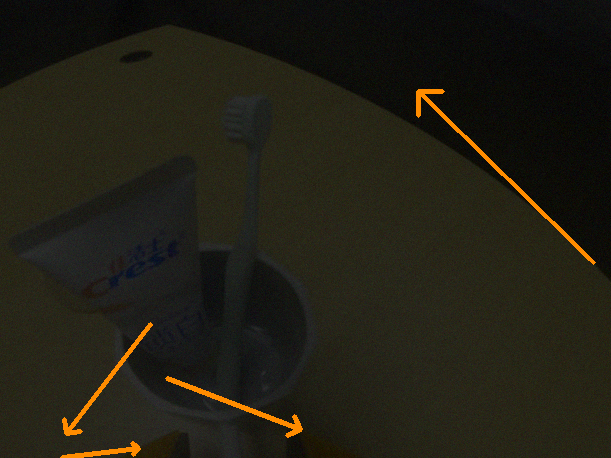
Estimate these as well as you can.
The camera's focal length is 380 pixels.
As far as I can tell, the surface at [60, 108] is 390 mm from the camera.
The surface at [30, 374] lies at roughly 178 mm from the camera.
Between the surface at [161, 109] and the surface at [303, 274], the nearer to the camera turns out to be the surface at [303, 274].
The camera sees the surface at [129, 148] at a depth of 332 mm.
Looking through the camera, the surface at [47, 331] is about 201 mm away.
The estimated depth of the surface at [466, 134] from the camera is 440 mm.
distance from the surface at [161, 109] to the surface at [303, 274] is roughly 276 mm
